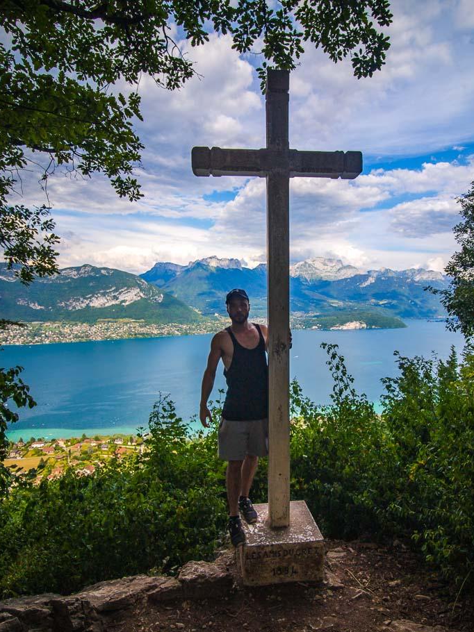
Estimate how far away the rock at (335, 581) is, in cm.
343.8
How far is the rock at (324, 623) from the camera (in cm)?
292.2
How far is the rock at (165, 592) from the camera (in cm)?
323.2
